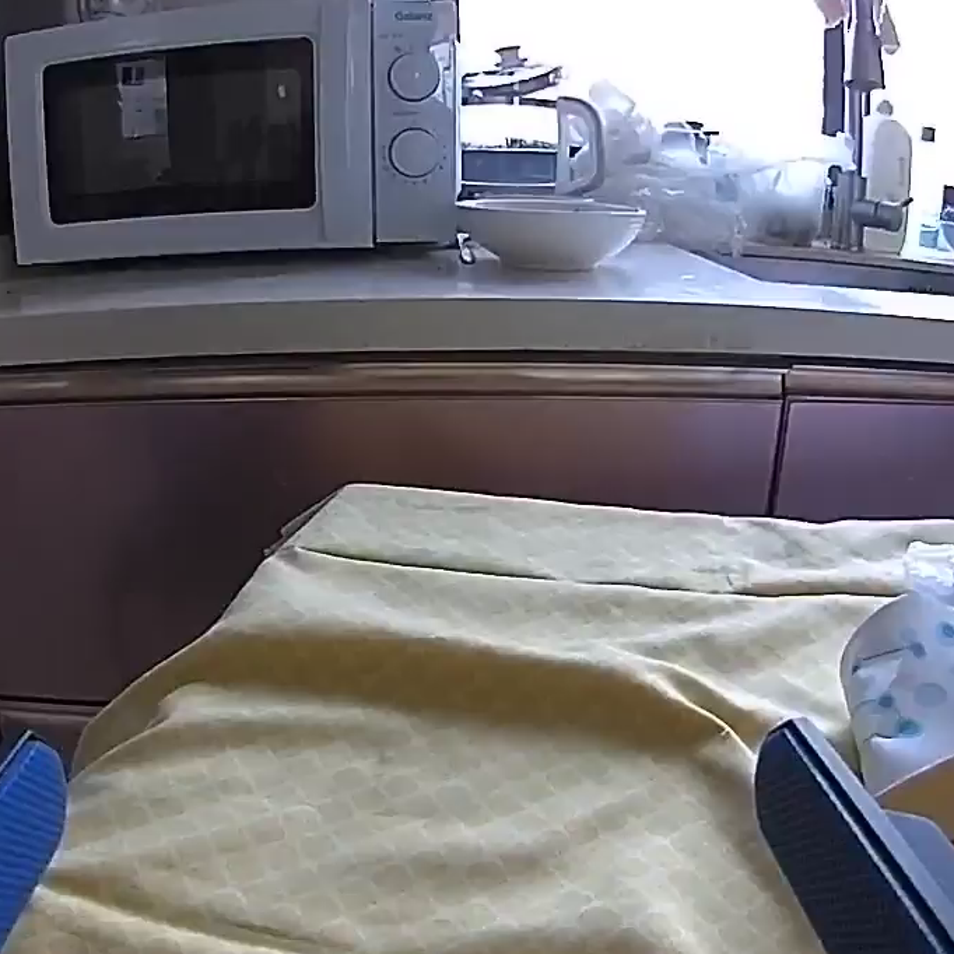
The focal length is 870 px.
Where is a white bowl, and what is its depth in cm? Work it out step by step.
Location: (550, 232)
Edges: (467, 233), (638, 233)
Span in the image = 638 - 467 = 171 px
Actual span ≈ 15.9 cm
Distance from the camera = focal length · actual span / span in the image = 870 · 15.9 / 171 = 80.9 cm
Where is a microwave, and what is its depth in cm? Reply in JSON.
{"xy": [301, 119], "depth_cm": 74.0}
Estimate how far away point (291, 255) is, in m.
0.834
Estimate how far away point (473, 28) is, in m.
1.145
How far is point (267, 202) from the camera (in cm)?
77.3
